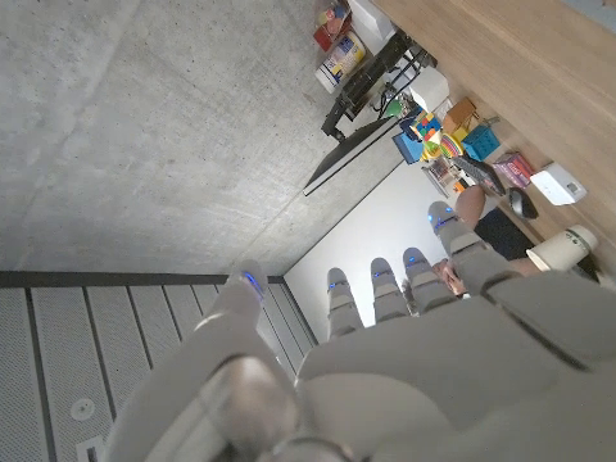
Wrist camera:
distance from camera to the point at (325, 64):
4.0 ft.
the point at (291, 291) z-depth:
8.8 ft.
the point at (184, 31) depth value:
3.0 ft.
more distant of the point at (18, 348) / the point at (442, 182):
The point at (442, 182).
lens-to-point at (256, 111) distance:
4.1 ft.
